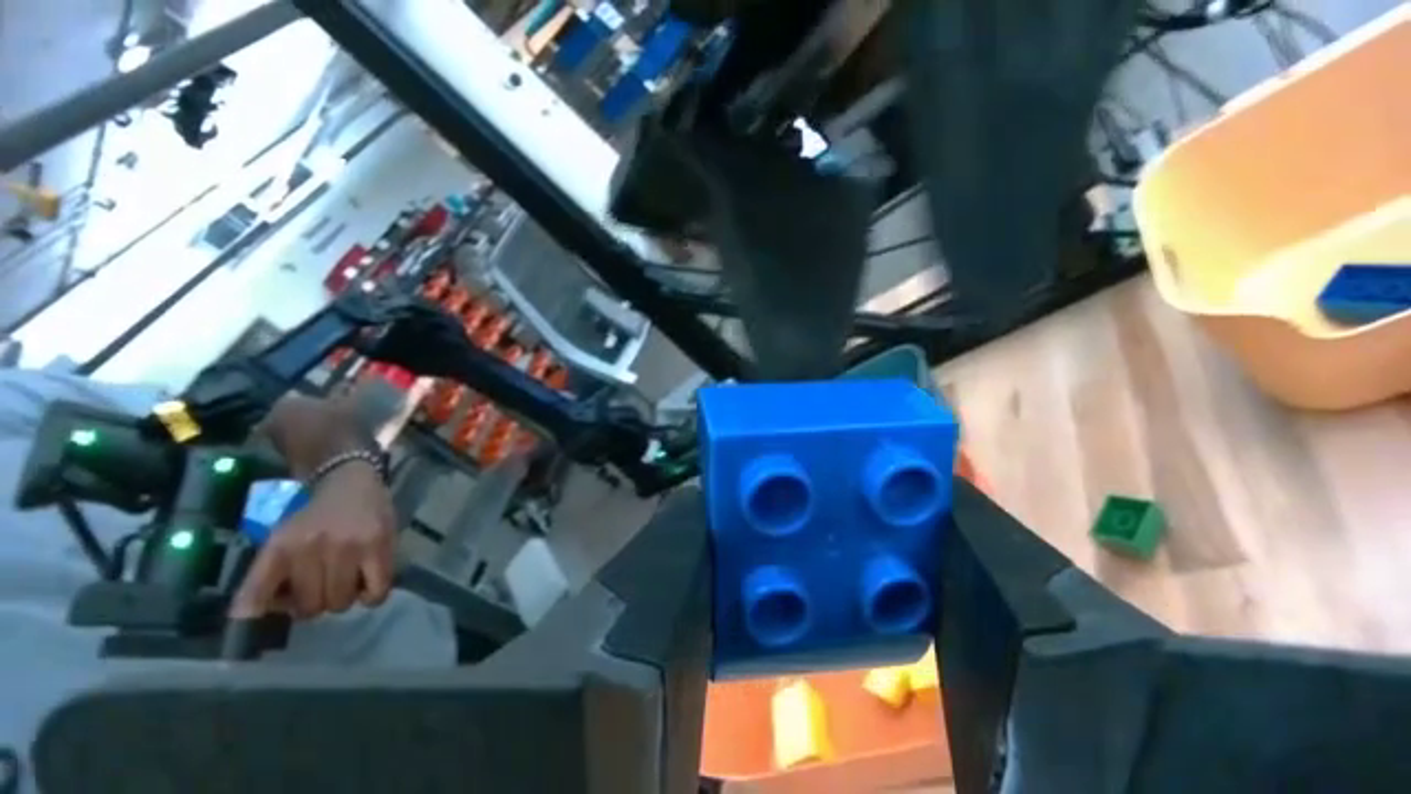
Of the blue block seen at (x=830, y=451) and the green block seen at (x=1129, y=528), the one with the larger depth is the green block.
The width of the blue block seen at (x=830, y=451) is 1.1 inches.
